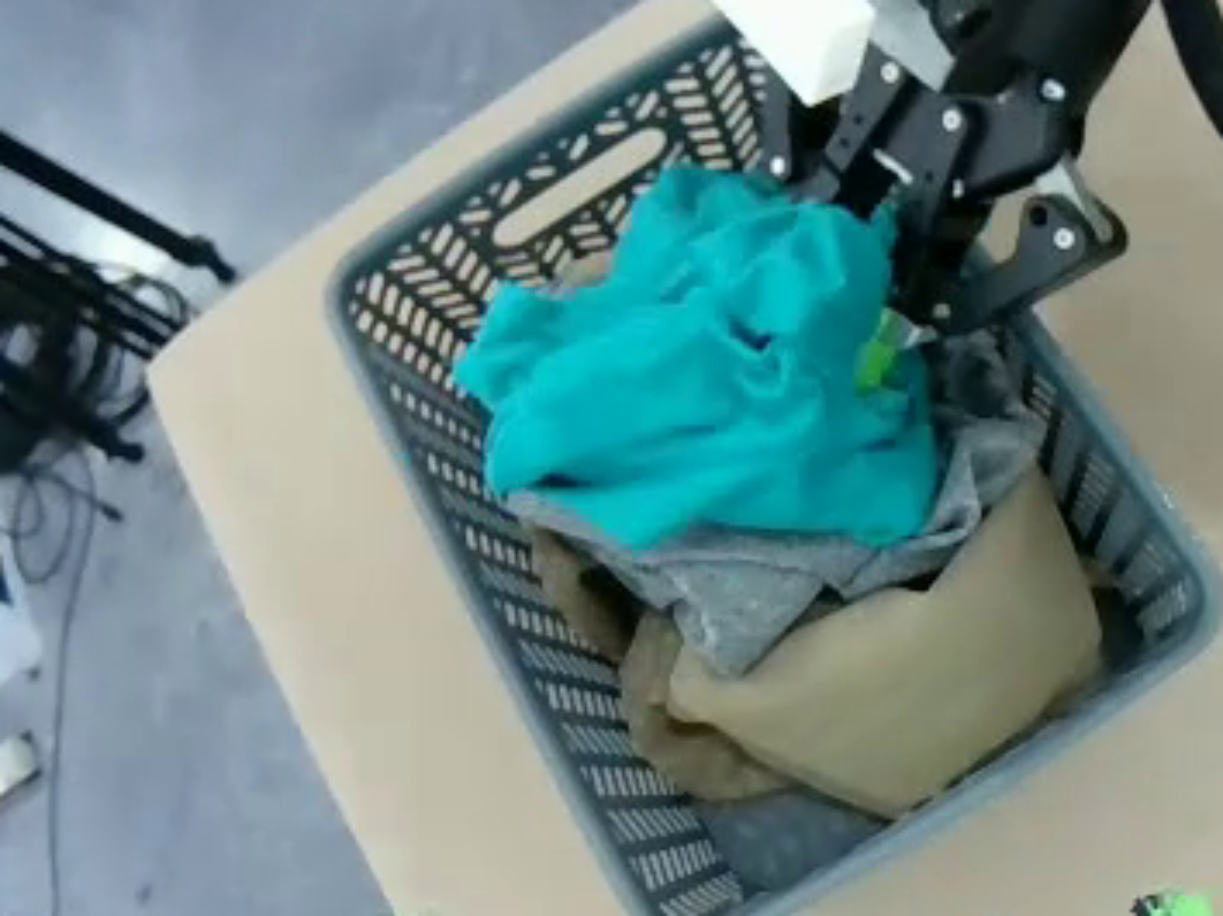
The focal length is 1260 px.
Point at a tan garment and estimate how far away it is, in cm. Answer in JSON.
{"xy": [886, 696], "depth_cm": 41.8}
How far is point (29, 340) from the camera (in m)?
1.75
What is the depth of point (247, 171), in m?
1.74
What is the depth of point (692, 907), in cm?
43.7
